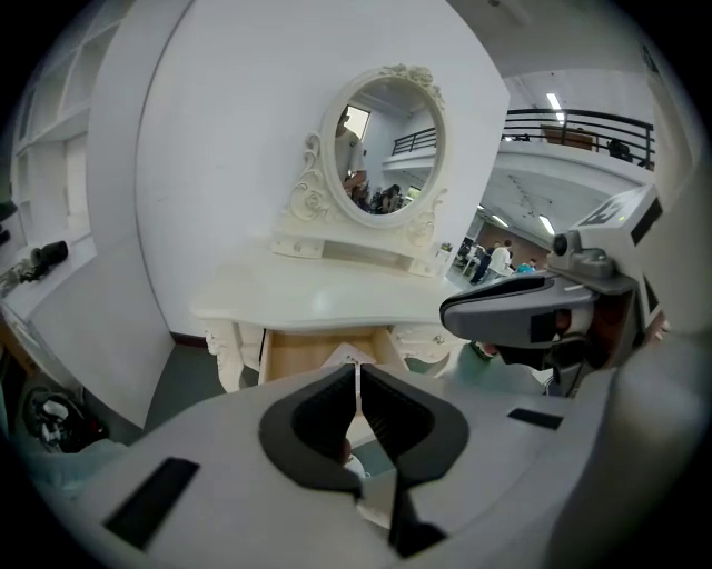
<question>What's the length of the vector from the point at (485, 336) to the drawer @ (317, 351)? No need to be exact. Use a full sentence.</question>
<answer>In the real scene, the point at (485, 336) and the drawer @ (317, 351) are separated by 40 cm, point to point.</answer>
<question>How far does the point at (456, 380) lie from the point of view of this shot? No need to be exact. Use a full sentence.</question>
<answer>From the lens, the point at (456, 380) is about 113 cm away.</answer>
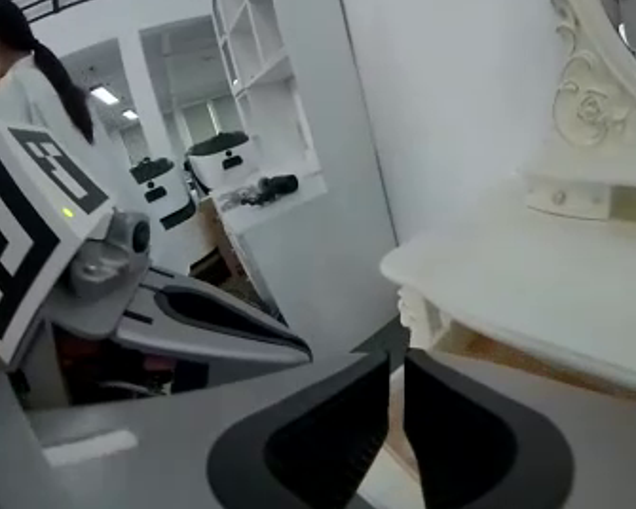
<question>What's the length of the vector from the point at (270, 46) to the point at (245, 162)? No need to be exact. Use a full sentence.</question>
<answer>In the real scene, the point at (270, 46) and the point at (245, 162) are separated by 142 cm, point to point.</answer>
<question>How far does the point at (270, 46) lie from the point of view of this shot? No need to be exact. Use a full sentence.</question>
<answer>From the lens, the point at (270, 46) is about 104 cm away.</answer>
